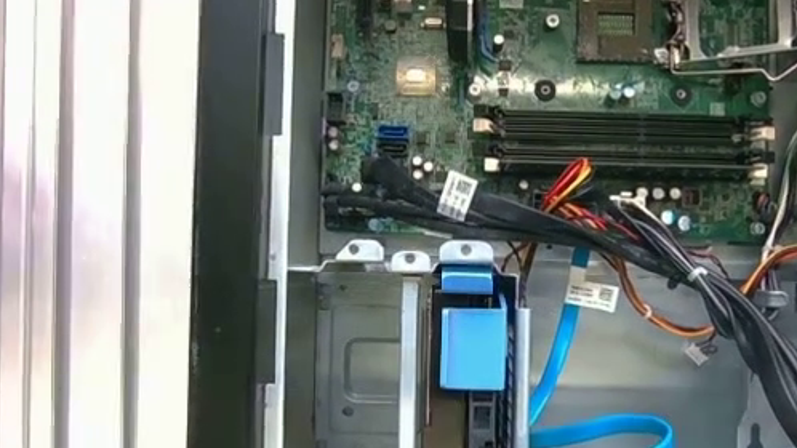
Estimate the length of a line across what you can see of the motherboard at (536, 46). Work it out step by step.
True span ≈ 22.6 cm
Opposite edges: (328, 40), (755, 53)
Apparent span = √((755 − 328)² + (53 − 40)²) = 427 px
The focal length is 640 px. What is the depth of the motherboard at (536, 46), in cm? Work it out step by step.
Distance = focal length × true span ÷ apparent span = 640 × 22.6 ÷ 427 = 33.9 cm
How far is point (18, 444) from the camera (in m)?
0.359
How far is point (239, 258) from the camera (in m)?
0.188
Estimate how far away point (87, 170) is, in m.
0.363
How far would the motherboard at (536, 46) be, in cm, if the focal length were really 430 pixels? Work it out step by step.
Distance = focal length × true span ÷ apparent span = 430 × 22.6 ÷ 427 = 22.8 cm
